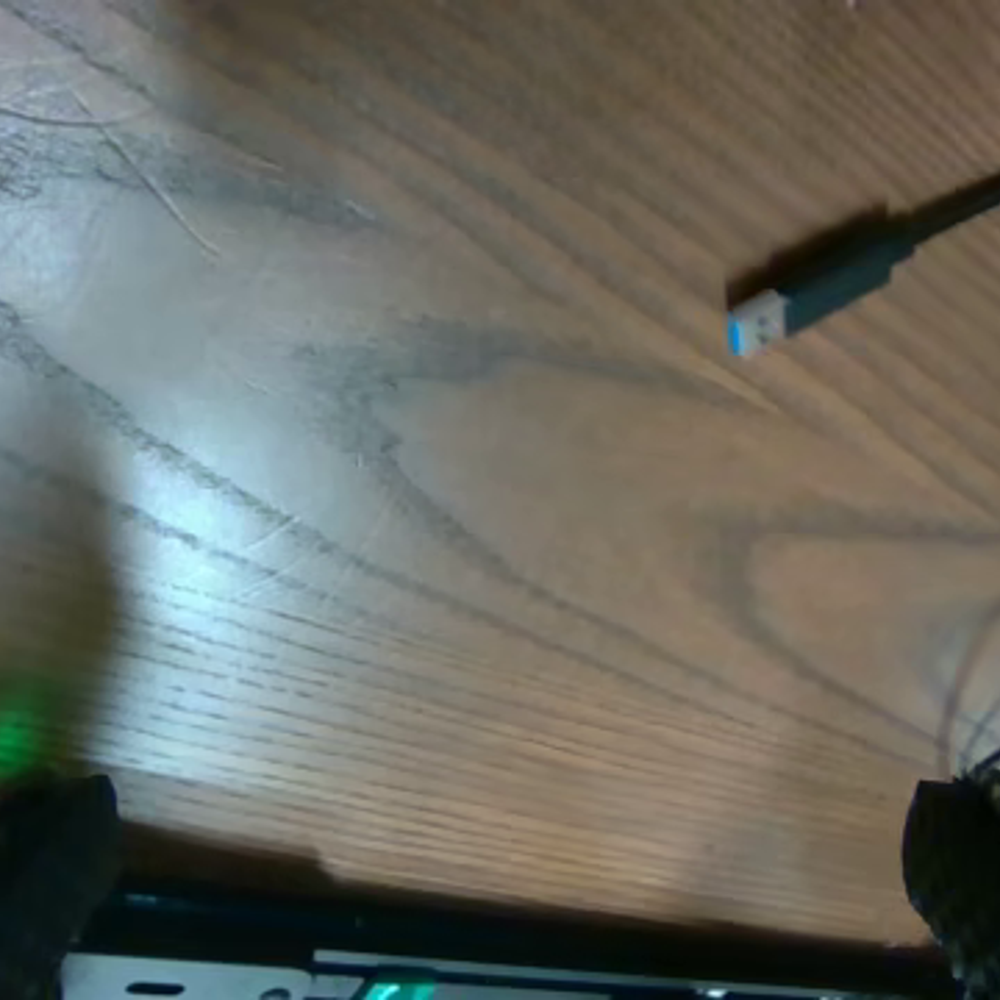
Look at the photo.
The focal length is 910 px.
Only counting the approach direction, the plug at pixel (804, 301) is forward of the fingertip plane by 5.2 inches.
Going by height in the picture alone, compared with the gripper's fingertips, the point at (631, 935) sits lower.
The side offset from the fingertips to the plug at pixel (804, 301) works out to 2.6 inches right.
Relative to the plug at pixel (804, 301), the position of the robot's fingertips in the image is lower.
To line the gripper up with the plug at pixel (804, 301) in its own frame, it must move 0.9 inches up.
